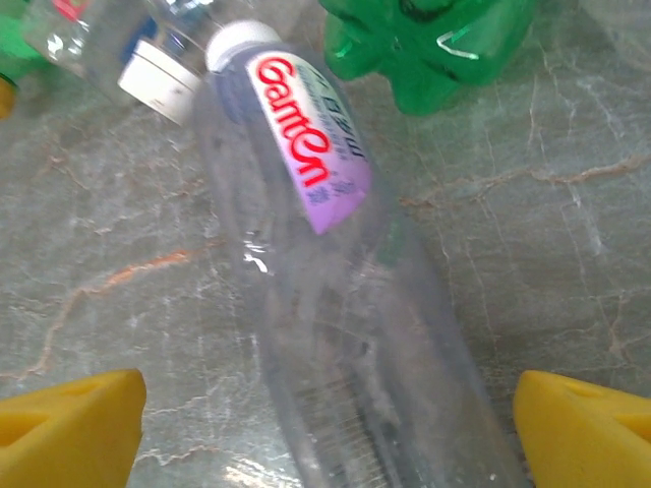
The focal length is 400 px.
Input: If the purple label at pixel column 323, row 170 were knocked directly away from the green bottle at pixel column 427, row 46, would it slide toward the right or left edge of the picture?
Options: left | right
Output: left
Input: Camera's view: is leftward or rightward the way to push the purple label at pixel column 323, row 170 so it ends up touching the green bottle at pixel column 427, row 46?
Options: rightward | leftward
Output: rightward
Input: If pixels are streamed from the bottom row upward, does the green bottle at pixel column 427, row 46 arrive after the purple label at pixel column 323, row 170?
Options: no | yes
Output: yes
